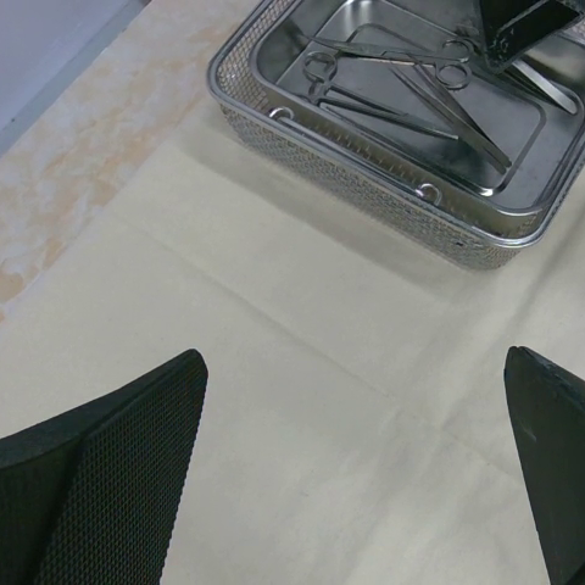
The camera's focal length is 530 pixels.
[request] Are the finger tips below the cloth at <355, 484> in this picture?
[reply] no
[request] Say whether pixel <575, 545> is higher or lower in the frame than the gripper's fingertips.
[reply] lower
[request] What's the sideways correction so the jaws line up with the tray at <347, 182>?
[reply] left 0.5 centimetres
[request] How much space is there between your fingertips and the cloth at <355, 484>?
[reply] 21.3 centimetres
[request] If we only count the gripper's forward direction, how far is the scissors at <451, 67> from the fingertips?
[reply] 33.5 centimetres
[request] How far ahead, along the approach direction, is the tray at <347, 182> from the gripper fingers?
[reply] 20.1 centimetres
